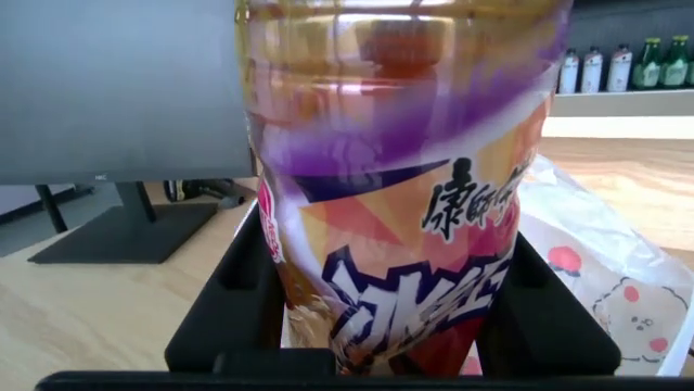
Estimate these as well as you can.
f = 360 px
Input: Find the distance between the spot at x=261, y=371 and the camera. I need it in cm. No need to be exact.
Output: ~6 cm
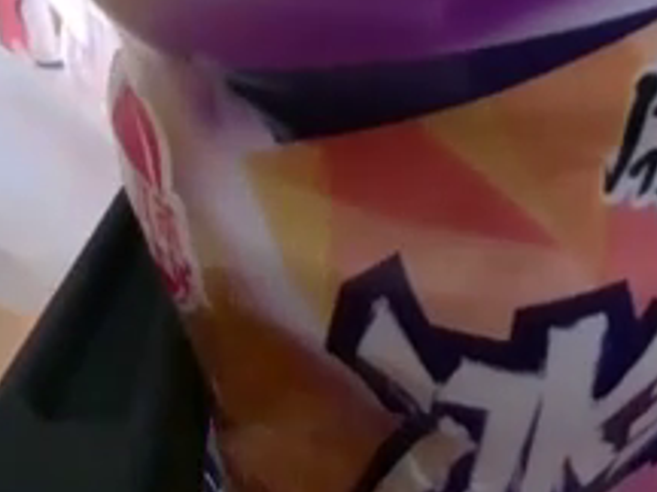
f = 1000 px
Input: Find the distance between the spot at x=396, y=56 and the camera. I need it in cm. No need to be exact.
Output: ~6 cm
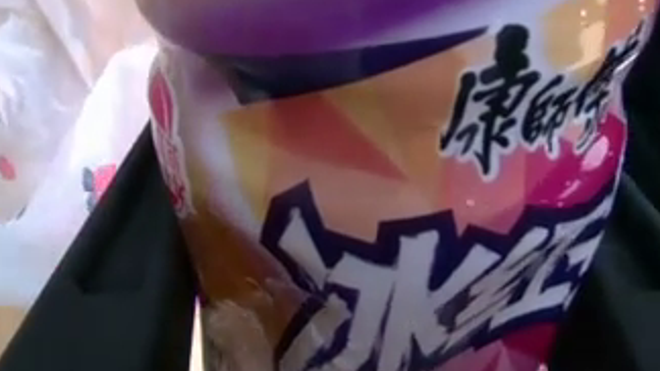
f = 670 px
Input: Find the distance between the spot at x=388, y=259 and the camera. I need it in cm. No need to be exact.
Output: ~7 cm
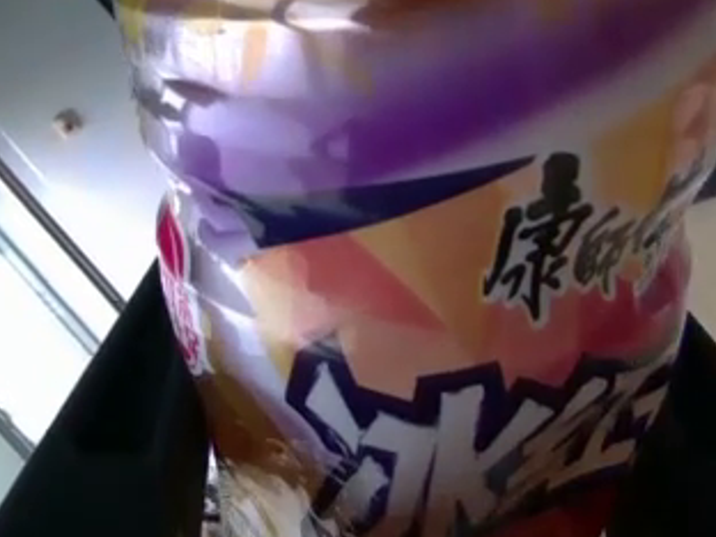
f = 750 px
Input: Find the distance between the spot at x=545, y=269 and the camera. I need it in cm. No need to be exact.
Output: ~7 cm
